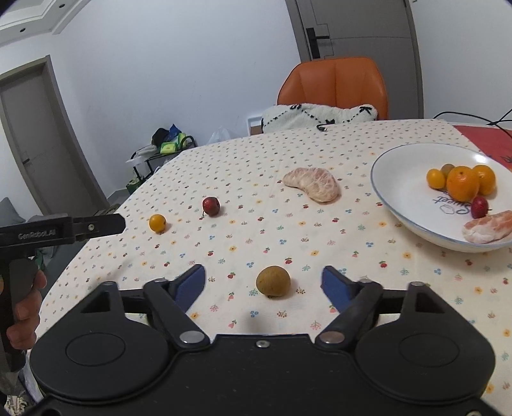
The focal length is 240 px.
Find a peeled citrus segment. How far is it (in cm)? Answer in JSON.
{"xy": [312, 183], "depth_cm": 30.3}
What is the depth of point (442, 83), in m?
0.994
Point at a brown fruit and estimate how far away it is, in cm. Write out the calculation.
Location: (272, 280)
Edges: (255, 282), (291, 282)
Span in pixels = 291 - 255 = 36 px
Real span: about 2.9 cm
Depth = focal length * real span / span in pixels = 240 * 2.9 / 36 = 19.3 cm
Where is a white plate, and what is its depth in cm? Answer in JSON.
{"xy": [396, 195], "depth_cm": 24.5}
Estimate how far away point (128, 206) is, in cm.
43.3
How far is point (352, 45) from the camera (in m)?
1.282
